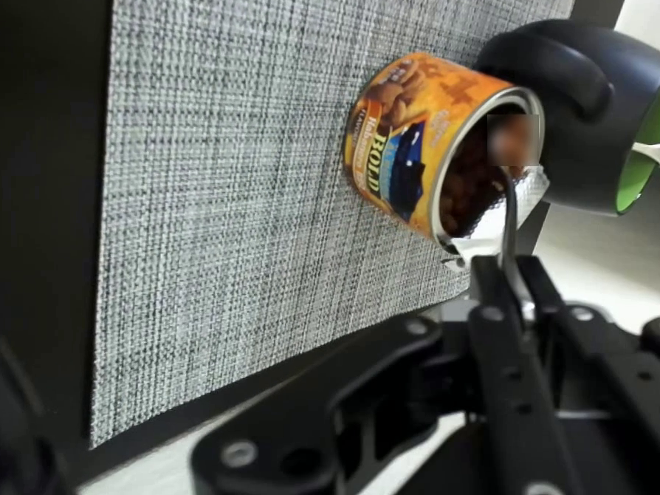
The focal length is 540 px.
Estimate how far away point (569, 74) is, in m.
0.26
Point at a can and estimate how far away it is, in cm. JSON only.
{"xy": [428, 98], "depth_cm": 22.5}
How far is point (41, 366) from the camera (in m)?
0.19
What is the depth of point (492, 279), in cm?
15.0
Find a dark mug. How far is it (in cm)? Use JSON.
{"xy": [605, 82], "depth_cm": 26.0}
